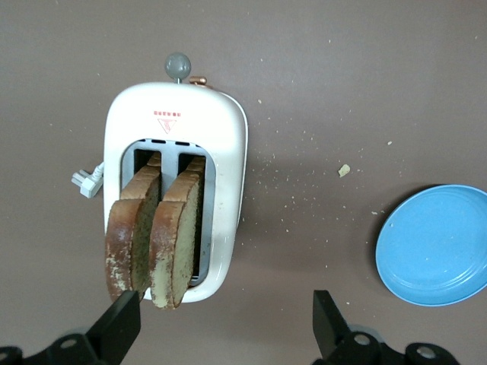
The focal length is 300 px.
[INFO] sideways move to the plate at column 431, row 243 (millimetres; count right as positive): +300
[INFO] TCP approach distance the plate (millimetres): 290
